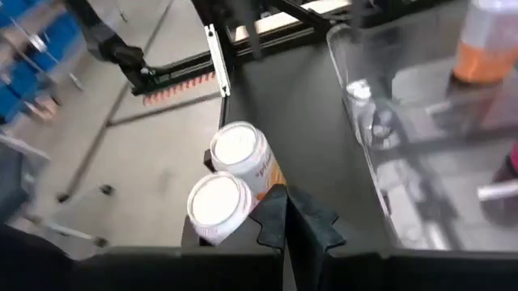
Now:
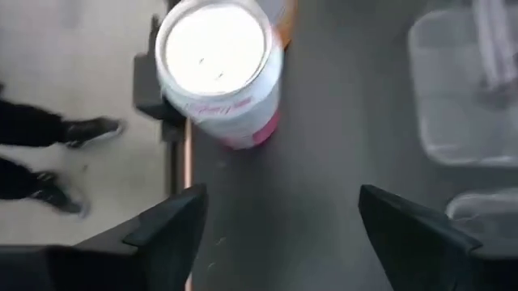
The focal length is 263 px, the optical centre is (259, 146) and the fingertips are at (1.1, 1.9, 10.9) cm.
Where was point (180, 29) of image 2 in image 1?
[199, 194]
